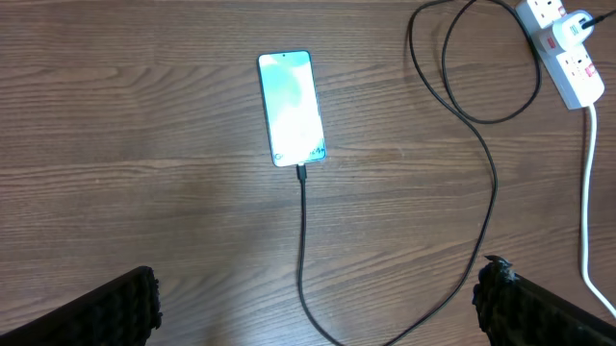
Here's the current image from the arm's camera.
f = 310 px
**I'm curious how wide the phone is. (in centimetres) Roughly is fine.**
7

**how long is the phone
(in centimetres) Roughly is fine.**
16

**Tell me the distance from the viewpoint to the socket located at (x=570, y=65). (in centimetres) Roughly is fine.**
51

